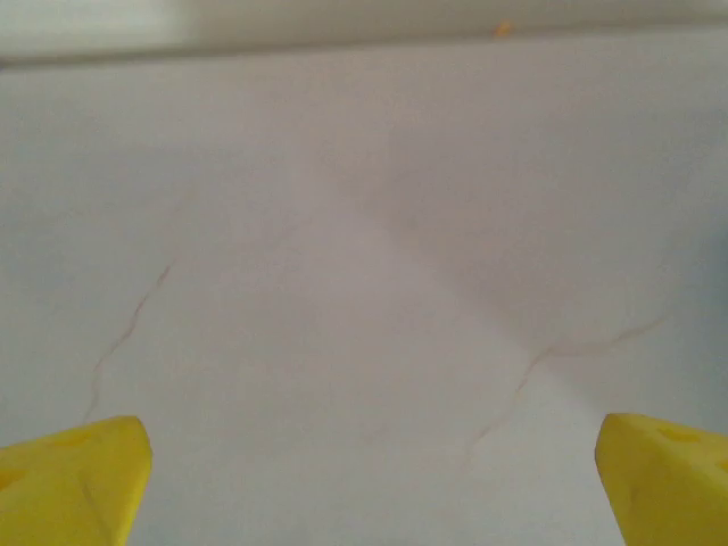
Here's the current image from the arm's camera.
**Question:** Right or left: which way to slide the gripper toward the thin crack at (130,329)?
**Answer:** Left!

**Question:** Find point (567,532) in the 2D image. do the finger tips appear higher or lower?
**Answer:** Higher

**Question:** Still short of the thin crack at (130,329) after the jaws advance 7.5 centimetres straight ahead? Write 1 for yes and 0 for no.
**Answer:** 1

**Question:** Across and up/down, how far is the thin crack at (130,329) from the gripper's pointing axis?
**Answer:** Left by 12.9 centimetres, down by 5.9 centimetres

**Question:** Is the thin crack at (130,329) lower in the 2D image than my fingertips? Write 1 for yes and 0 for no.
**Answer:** 0

